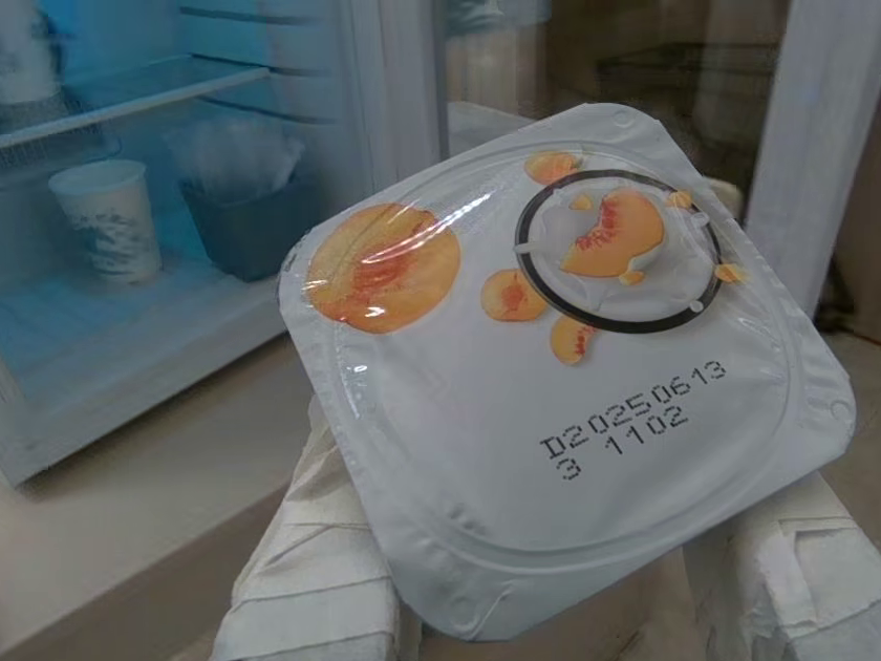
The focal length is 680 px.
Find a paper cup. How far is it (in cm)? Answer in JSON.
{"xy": [106, 221], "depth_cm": 56.1}
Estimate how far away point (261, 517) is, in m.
0.47
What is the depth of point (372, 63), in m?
0.53
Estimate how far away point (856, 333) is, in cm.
180.9
